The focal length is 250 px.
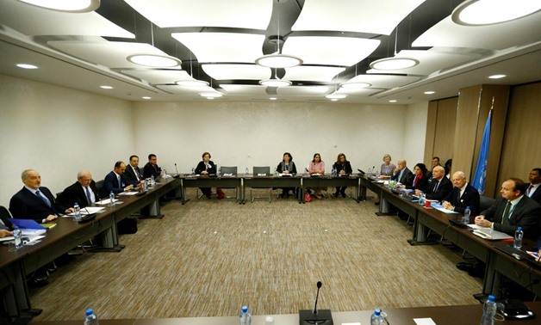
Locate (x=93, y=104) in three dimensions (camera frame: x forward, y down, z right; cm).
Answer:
(707, -164, -498)

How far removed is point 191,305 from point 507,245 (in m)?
3.55

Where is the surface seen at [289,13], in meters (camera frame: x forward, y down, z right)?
(2.69, -1.60, 0.21)

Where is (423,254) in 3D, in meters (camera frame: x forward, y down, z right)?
(4.14, 1.51, 2.52)

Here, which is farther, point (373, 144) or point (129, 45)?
point (373, 144)

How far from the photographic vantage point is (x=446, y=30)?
2744mm

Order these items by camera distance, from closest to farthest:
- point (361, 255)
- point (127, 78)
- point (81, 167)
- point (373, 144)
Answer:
point (361, 255), point (127, 78), point (81, 167), point (373, 144)

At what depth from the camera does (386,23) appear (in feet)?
9.61

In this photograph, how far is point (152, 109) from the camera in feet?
30.0

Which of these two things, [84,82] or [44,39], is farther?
[84,82]

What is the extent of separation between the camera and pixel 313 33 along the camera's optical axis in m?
3.14

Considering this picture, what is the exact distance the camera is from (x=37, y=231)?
2990 mm

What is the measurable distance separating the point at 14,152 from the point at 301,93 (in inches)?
255

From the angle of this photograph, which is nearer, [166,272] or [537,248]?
[537,248]

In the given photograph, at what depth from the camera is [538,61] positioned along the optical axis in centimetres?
357

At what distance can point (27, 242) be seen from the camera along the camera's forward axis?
2.78m

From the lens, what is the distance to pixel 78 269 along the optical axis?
3.69 metres

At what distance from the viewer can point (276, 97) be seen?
7977 millimetres

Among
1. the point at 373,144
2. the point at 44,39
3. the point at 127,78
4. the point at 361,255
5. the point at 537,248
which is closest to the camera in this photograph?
the point at 537,248

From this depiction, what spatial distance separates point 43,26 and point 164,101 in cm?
652

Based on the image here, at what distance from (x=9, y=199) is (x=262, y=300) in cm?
532

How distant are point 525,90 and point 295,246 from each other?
5731 millimetres

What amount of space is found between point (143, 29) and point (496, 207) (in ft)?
17.2
